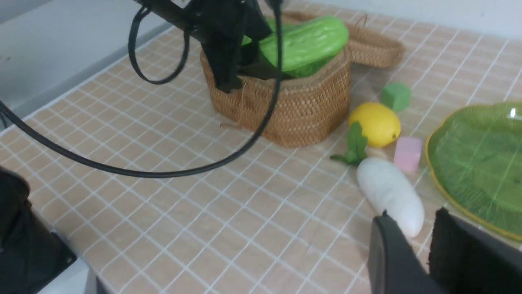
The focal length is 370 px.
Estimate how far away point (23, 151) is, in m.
0.755
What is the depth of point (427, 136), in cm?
60.7
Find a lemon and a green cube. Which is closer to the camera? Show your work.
Lemon: pixel (377, 119), depth ≈ 57.0 cm
Green cube: pixel (396, 96), depth ≈ 63.6 cm
Comparison: 57.0 < 63.6
Closer: lemon
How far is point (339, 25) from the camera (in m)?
0.570
